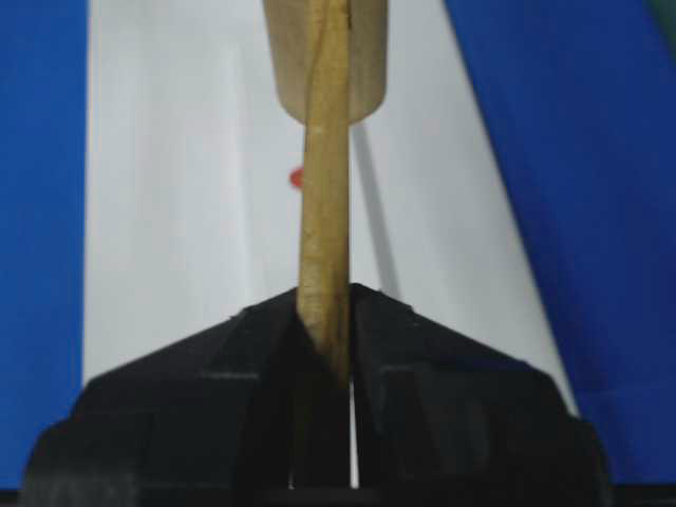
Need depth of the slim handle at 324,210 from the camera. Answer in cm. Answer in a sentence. In this image, the depth of the slim handle at 324,210 is roughly 13 cm.
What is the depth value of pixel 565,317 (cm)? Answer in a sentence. Looking through the camera, pixel 565,317 is about 35 cm away.
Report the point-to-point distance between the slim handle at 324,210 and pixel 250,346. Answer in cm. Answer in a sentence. The segment joining the slim handle at 324,210 and pixel 250,346 has a length of 5 cm.
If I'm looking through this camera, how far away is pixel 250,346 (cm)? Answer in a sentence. Pixel 250,346 appears at a camera distance of 9 cm.
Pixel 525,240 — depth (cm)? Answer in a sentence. Seen from the camera, pixel 525,240 lies at a depth of 37 cm.
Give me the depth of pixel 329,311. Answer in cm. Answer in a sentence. Relative to the camera, pixel 329,311 sits at a depth of 12 cm.
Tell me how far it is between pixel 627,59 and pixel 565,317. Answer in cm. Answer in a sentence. The real-world distance between pixel 627,59 and pixel 565,317 is approximately 19 cm.
